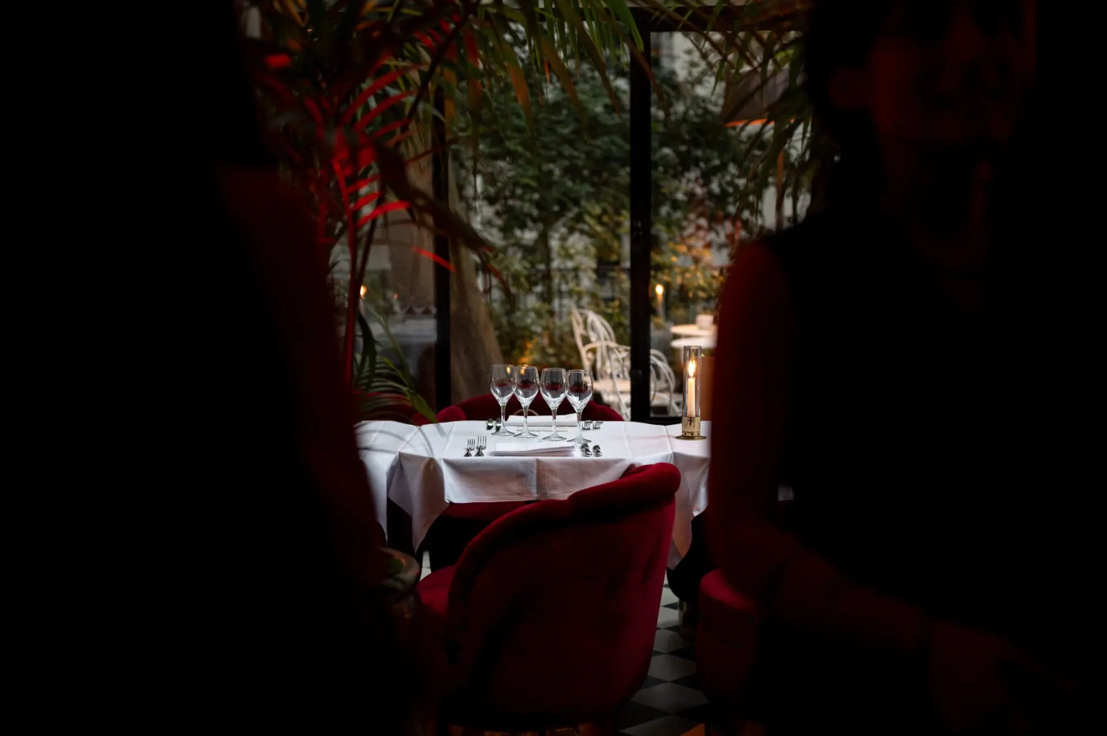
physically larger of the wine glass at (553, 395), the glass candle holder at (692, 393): The glass candle holder
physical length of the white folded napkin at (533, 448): 24 centimetres
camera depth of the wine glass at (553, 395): 444 centimetres
